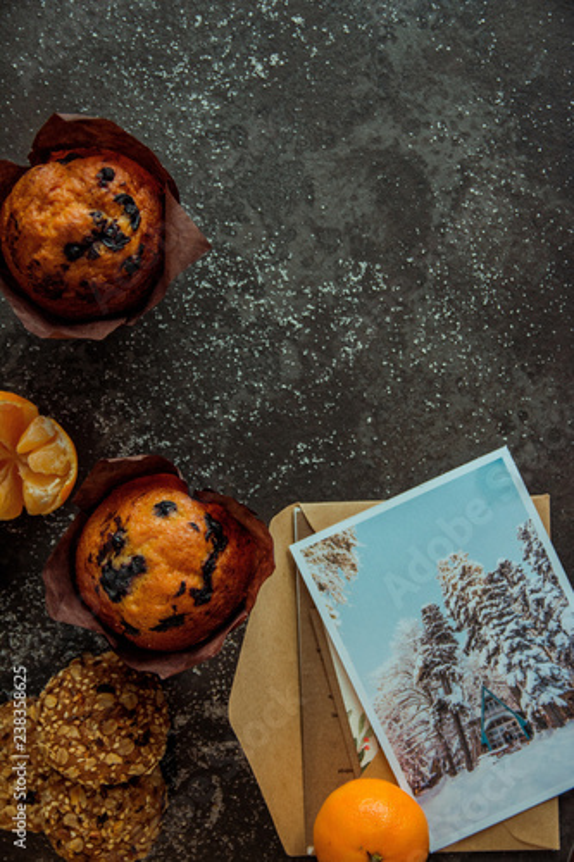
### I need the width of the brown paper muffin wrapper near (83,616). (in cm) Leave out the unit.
8.4

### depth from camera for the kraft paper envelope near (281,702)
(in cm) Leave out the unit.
50.4

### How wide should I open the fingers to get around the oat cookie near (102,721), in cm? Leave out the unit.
6.1

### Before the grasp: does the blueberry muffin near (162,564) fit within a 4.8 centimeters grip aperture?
No

